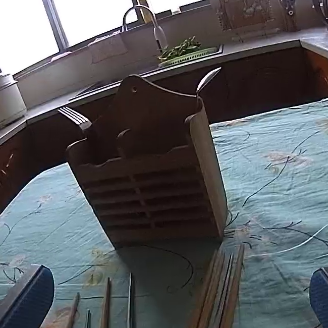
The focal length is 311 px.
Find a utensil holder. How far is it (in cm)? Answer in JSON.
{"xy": [153, 185], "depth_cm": 29.4}
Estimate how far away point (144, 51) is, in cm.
161.3
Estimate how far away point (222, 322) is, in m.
0.222
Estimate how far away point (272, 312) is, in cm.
21.5
